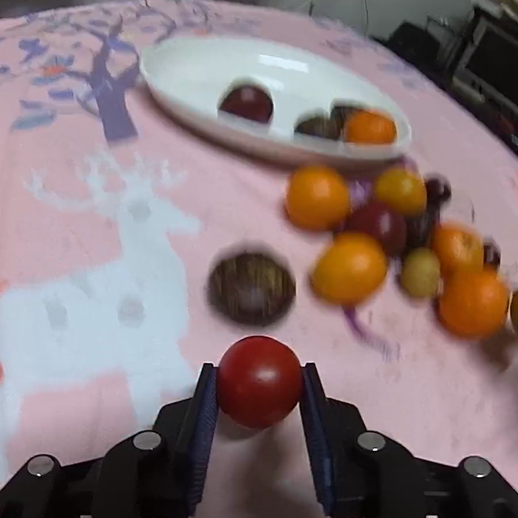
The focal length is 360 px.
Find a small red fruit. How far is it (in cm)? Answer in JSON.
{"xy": [260, 381], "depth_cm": 10.7}
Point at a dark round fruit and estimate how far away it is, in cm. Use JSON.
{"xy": [251, 289], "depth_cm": 15.7}
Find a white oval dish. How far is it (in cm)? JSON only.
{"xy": [205, 76], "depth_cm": 30.7}
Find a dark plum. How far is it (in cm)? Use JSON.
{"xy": [246, 102], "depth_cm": 22.4}
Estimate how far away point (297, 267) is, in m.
0.195
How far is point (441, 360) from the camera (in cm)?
17.8
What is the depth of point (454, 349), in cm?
18.5
